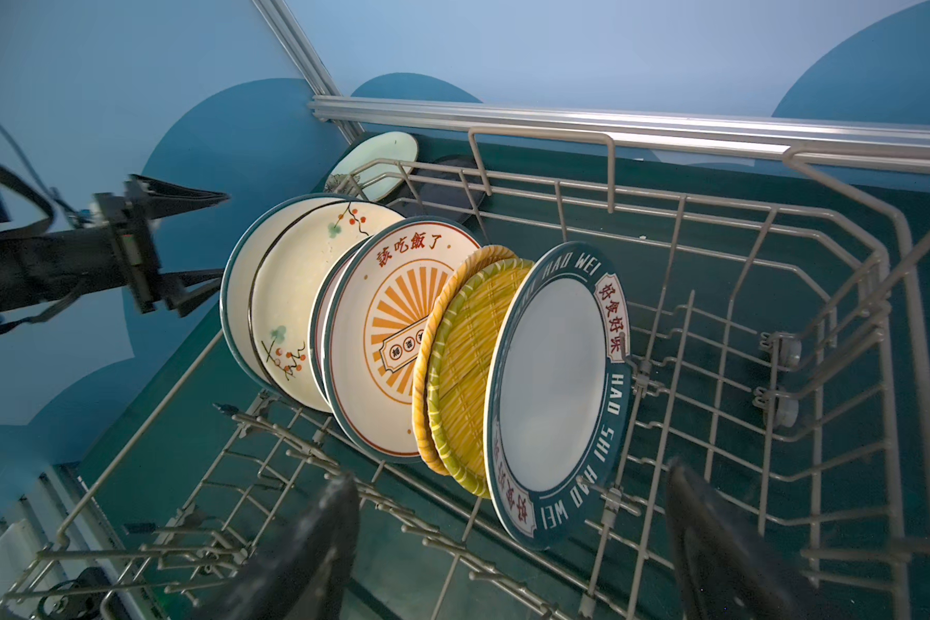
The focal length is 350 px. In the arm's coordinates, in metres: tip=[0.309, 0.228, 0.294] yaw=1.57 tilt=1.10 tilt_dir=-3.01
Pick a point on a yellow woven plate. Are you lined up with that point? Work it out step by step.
Yellow woven plate: pixel (476, 311)
Spot straight below the gripper: (568, 525)
Offset right in the image ≈ -0.048 m
Offset up in the image ≈ 0.127 m
Image right, in the arm's axes = (cos(yaw), sin(yaw)) = (cos(1.57), sin(1.57)) = (0.001, 1.000)
Image up, in the arm's axes = (-sin(yaw), cos(yaw)) = (-1.000, 0.001)
Move = offset right * image right + offset up * image up = -0.048 * (0.001, 1.000) + 0.127 * (-1.000, 0.001) = (-0.127, -0.048) m
Target = tip + move = (0.309, 0.228) + (-0.127, -0.048) = (0.182, 0.180) m
Distance to move = sqrt((-0.127)^2 + (-0.048)^2) = 0.136 m
Lined up (within 0.02 m)? 0.136 >= 0.02, so no
